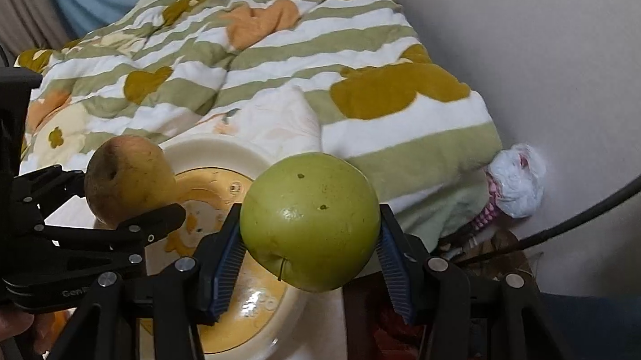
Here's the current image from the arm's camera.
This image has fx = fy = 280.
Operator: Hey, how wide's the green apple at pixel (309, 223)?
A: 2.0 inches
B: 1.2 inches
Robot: A
